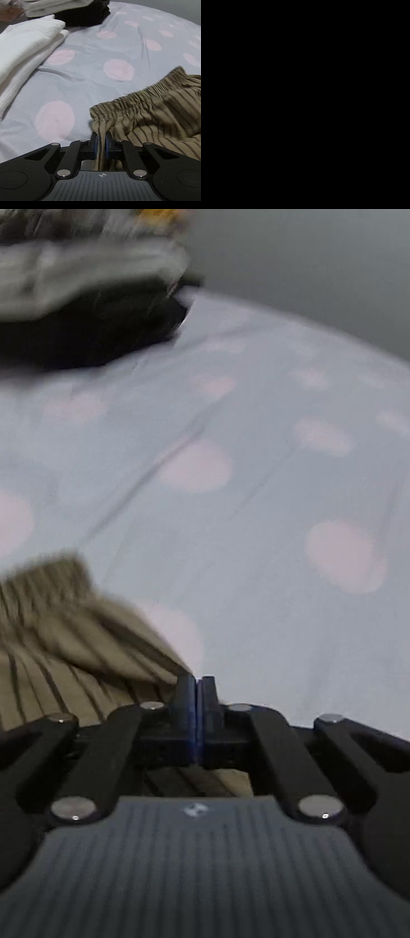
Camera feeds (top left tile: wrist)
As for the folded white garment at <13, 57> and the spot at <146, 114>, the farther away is the folded white garment at <13, 57>.
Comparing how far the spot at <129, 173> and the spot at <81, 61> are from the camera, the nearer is the spot at <129, 173>.
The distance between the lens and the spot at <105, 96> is 23.4 cm.
